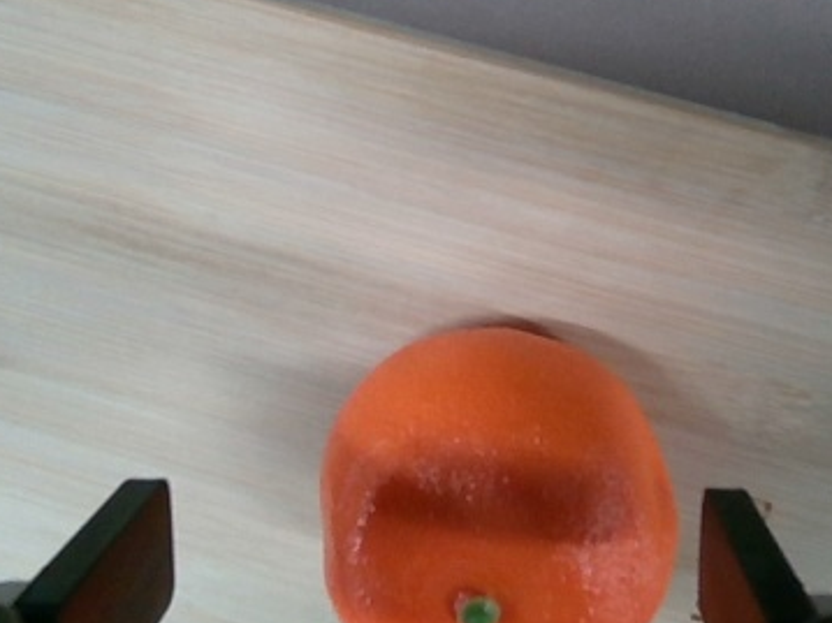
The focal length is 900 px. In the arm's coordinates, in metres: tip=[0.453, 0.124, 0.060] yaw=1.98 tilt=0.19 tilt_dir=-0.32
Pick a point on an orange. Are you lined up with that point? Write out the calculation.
Orange: pixel (499, 510)
Spot straight below the gripper: (439, 530)
Error right in the image ≈ 0.012 m
Error up in the image ≈ 0.005 m
Image right, in the arm's axes = (cos(yaw), sin(yaw)) = (cos(1.98), sin(1.98)) = (-0.398, 0.917)
Image up, in the arm's axes = (-sin(yaw), cos(yaw)) = (-0.917, -0.398)
Move = error right × image right + error up × image up = 0.012 × (-0.398, 0.917) + 0.005 × (-0.917, -0.398) = (-0.009, 0.009) m
Goal = tip + move = (0.453, 0.124) + (-0.009, 0.009) = (0.444, 0.133) m
Length of the move = √((-0.009)² + 0.009²) = 0.013 m
Lined up (within 0.02 m)? 0.013 < 0.02, so yes
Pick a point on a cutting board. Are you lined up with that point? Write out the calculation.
Cutting board: pixel (165, 200)
Spot straight below the gripper: (439, 530)
Error right in the image ≈ -0.073 m
Error up in the image ≈ 0.050 m
Image right, in the arm's axes = (cos(yaw), sin(yaw)) = (cos(1.98), sin(1.98)) = (-0.398, 0.917)
Image up, in the arm's axes = (-sin(yaw), cos(yaw)) = (-0.917, -0.398)
Move = error right × image right + error up × image up = -0.073 × (-0.398, 0.917) + 0.050 × (-0.917, -0.398) = (-0.017, -0.087) m
Goal = tip + move = (0.453, 0.124) + (-0.017, -0.087) = (0.436, 0.037) m
Length of the move = √((-0.017)² + (-0.087)²) = 0.089 m
Lined up (within 0.02 m)? 0.089 ≥ 0.02, so no
